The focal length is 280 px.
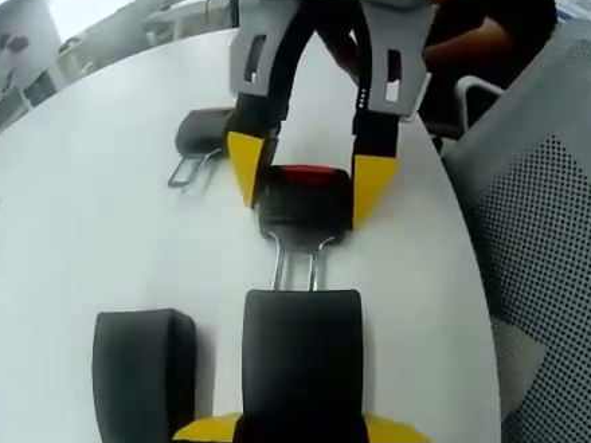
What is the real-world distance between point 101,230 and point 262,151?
0.452ft

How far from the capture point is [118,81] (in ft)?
1.278

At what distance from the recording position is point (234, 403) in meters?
0.113

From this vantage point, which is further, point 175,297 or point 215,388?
point 175,297

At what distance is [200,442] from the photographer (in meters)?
0.068

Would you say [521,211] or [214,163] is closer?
[521,211]

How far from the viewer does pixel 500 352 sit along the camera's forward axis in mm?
140

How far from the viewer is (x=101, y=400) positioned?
3.47 inches

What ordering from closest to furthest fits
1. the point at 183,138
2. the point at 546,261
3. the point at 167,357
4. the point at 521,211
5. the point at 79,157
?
the point at 167,357
the point at 546,261
the point at 521,211
the point at 183,138
the point at 79,157

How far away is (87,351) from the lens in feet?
0.420

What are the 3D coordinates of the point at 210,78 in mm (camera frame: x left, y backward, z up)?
(105, -319, 186)

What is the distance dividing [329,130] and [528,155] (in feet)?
0.515

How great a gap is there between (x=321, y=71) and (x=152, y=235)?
0.264m

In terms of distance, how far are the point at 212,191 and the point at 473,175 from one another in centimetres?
19.6

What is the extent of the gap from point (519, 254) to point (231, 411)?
0.200m

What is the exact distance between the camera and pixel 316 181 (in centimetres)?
16.2

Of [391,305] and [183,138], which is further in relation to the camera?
[183,138]

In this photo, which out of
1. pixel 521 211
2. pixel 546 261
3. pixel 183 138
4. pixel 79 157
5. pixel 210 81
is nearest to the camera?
pixel 546 261

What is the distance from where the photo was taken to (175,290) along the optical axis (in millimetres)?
150

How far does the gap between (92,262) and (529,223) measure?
1.000 ft

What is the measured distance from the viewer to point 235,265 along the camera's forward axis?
0.520ft

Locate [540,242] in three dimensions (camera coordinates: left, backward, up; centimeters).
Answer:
(-15.7, -13.5, -0.3)

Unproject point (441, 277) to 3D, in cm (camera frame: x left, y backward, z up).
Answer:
(-8.5, -14.9, -2.9)
